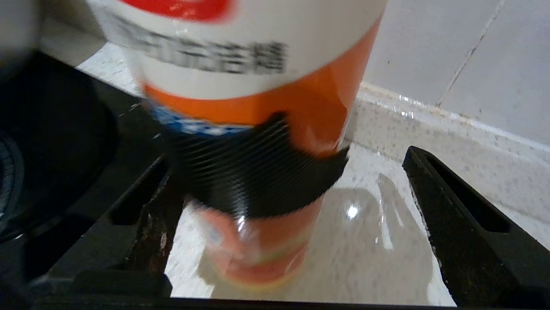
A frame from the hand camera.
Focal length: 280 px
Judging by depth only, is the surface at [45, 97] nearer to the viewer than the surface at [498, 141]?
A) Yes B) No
B
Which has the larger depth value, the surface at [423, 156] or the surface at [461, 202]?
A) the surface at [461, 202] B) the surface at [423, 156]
B
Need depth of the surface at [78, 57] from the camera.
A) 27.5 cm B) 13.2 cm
A
